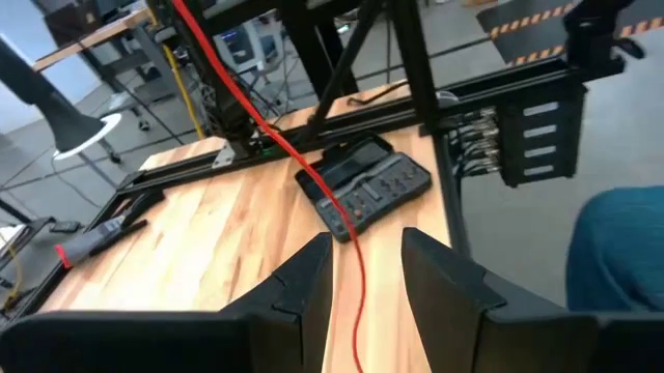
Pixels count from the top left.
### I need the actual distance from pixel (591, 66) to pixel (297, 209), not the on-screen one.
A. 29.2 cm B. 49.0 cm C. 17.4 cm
B

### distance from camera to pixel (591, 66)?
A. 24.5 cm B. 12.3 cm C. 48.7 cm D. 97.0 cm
C

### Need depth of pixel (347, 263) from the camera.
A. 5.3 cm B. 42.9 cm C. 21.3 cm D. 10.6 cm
B

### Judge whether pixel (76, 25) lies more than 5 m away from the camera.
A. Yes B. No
B

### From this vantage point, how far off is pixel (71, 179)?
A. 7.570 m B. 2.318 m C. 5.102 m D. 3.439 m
D

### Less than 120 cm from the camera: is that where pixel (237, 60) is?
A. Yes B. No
B

